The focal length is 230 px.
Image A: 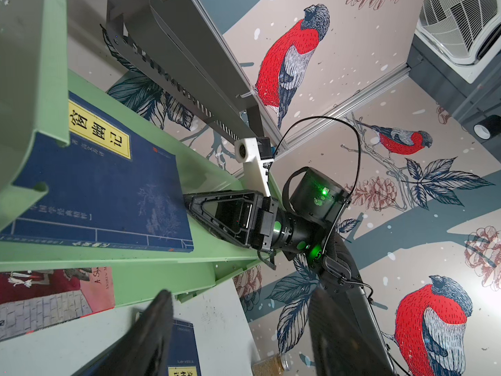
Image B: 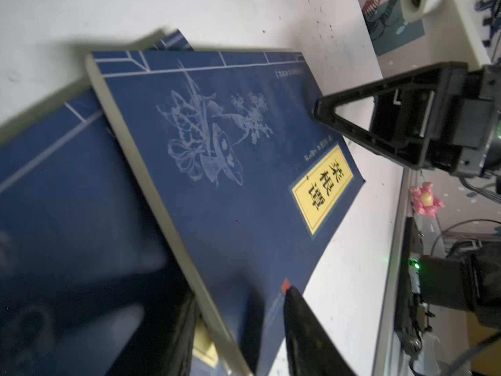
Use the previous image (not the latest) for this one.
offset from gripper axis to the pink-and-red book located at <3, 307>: Left by 22.5 centimetres, down by 12.2 centimetres.
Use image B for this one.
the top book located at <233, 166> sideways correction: Left by 0.3 centimetres.
